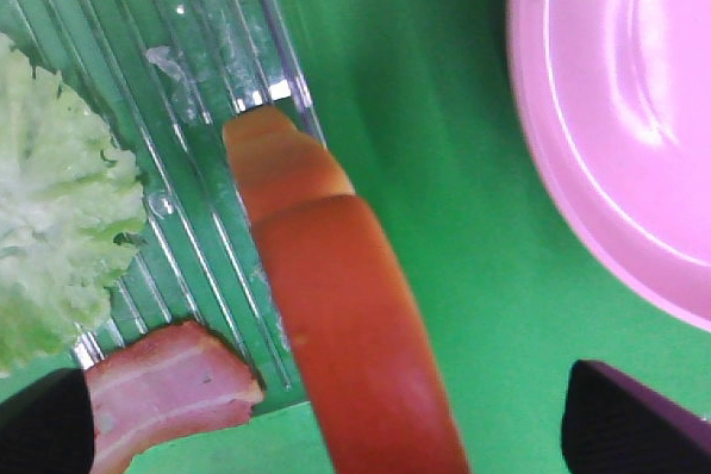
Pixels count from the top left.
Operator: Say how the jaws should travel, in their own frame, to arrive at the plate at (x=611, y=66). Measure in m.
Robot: 0.088 right, 0.061 up and 0.086 forward
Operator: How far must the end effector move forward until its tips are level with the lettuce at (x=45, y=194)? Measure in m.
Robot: 0.098
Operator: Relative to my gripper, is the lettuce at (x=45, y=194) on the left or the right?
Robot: left
